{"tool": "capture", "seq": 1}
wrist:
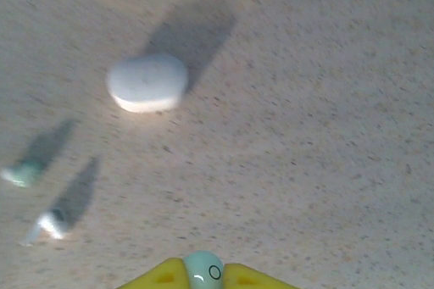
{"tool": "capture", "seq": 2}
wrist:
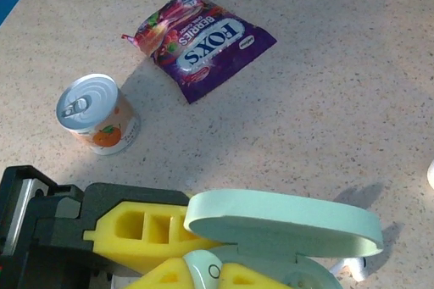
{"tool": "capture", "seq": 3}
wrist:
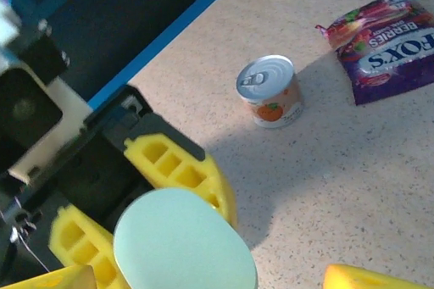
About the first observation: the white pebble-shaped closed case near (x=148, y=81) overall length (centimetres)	6
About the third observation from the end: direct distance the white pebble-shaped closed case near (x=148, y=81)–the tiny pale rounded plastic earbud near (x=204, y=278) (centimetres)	19
